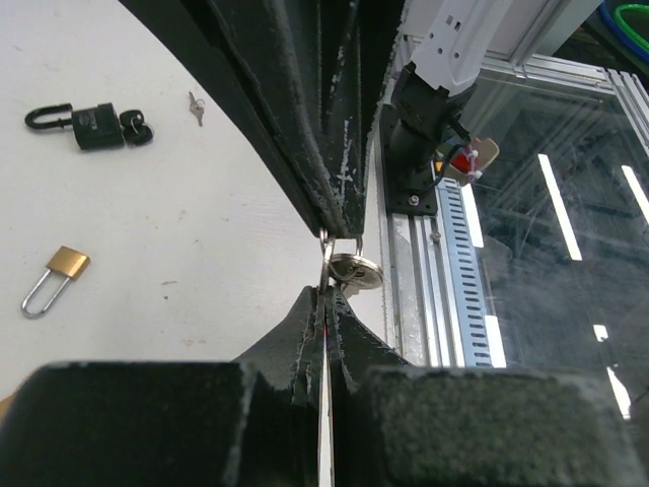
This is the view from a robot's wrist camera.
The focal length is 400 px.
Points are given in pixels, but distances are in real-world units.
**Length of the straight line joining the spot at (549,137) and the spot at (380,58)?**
26.2 inches.

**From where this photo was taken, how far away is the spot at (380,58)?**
4.8 inches.

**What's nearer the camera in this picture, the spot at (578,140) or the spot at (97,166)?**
The spot at (97,166).

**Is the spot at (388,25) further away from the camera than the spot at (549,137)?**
No.

